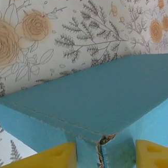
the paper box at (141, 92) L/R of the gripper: Right
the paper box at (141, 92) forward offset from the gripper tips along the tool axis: 5 centimeters
